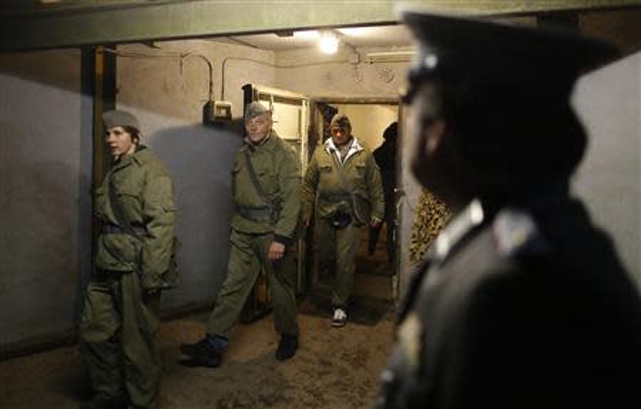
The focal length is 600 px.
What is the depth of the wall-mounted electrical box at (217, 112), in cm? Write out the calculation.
Opposite edges: (202, 112), (231, 112)
True span ≈ 27.5 cm
Span in the image = 231 - 202 = 29 px
Depth = focal length × true span / span in the image = 600 × 27.5 / 29 = 569.0 cm
